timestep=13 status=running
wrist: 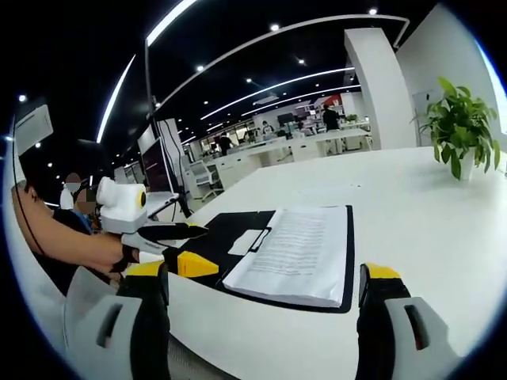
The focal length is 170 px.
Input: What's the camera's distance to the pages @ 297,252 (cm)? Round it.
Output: It's roughly 31 cm from the lens.
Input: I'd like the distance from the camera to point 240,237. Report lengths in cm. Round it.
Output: Maybe 45 cm.
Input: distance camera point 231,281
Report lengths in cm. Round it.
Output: The depth is 29 cm.
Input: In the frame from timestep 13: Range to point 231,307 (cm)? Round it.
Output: I'd estimate 24 cm.
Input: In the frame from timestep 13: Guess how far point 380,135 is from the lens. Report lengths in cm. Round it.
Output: 202 cm, roughly.
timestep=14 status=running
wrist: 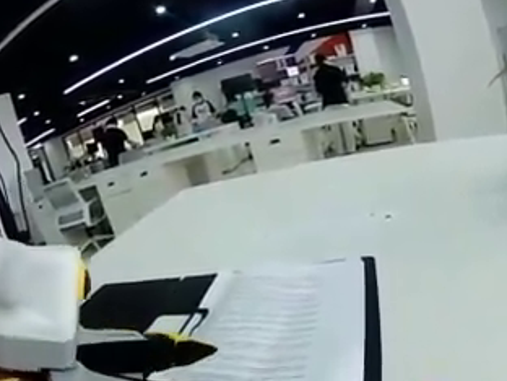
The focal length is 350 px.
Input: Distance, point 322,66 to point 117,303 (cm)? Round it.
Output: About 452 cm.
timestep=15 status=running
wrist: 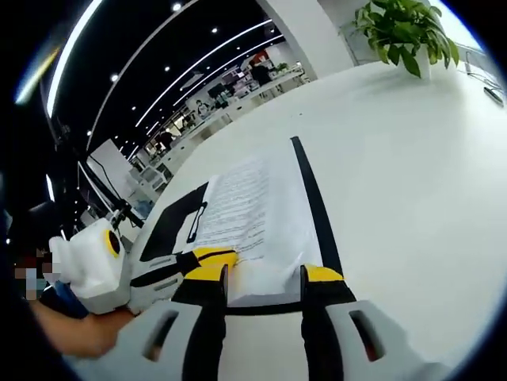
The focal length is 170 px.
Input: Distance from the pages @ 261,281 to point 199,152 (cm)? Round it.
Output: Estimated: 86 cm.
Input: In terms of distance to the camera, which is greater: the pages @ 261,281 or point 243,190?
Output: Point 243,190 sits farther back.
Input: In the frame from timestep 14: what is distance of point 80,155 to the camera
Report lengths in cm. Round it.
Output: It's 517 cm away.
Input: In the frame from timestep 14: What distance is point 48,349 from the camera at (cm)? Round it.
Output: Estimated at 14 cm.
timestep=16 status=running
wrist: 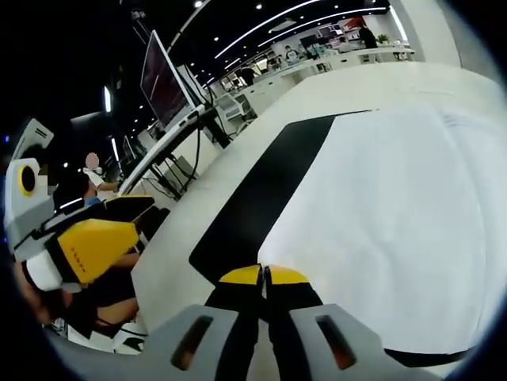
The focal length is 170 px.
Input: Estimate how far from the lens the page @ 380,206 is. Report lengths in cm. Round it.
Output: The depth is 11 cm.
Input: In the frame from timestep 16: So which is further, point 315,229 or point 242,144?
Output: Point 242,144, I'd say.
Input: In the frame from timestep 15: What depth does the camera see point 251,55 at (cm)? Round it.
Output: Its depth is about 496 cm.
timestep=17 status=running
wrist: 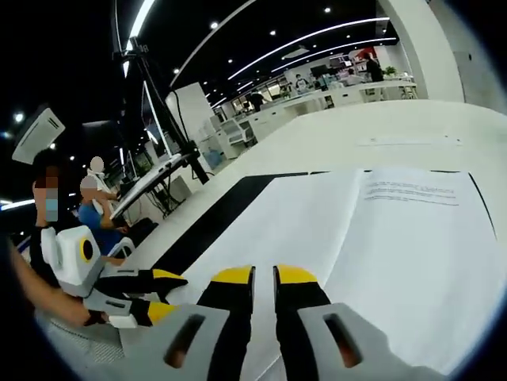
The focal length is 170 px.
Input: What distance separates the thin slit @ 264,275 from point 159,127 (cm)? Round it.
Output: Approximately 42 cm.
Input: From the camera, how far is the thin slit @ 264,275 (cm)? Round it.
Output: The camera is 16 cm from the thin slit @ 264,275.
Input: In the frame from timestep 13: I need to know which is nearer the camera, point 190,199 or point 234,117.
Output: That's point 190,199.
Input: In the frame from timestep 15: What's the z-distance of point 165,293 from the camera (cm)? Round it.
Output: 12 cm, roughly.
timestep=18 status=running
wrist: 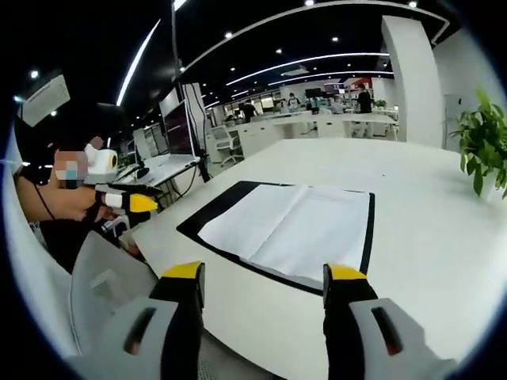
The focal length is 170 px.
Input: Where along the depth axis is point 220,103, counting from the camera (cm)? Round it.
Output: Point 220,103 sits about 511 cm away.
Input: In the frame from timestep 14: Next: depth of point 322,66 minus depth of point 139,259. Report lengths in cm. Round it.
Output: Point 322,66 is 375 cm farther back.
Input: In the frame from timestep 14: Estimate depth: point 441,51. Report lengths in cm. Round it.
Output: The depth is 227 cm.
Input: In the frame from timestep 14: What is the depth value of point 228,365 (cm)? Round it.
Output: I'd say 30 cm.
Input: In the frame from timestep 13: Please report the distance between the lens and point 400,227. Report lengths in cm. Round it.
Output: Depth: 27 cm.
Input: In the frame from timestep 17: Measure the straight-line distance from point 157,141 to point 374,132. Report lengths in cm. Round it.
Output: Roughly 62 cm in a straight line.
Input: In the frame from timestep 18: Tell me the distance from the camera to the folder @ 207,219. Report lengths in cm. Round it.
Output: The camera is 46 cm from the folder @ 207,219.
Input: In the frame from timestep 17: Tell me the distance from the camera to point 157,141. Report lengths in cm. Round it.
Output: Depth: 44 cm.
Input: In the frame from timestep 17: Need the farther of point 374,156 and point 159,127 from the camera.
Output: Point 159,127 is the farther one.
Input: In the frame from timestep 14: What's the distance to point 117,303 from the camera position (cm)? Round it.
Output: It's about 51 cm away.
